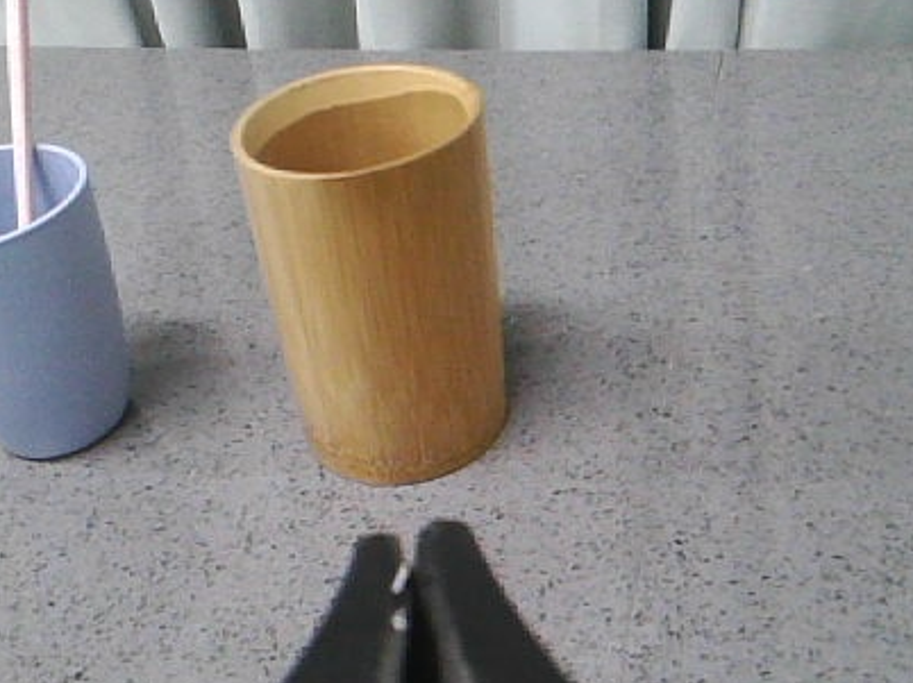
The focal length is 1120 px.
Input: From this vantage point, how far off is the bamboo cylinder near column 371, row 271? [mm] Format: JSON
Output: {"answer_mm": 344}
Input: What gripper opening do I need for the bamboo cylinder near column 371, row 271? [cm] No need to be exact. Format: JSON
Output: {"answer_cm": 8}
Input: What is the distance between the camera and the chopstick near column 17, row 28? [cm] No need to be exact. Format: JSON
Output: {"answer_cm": 41}
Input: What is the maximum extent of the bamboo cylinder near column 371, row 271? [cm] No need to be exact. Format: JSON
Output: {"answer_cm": 15}
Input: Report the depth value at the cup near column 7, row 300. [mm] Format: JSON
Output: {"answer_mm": 380}
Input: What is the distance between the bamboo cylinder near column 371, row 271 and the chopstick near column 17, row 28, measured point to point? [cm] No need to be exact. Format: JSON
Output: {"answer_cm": 17}
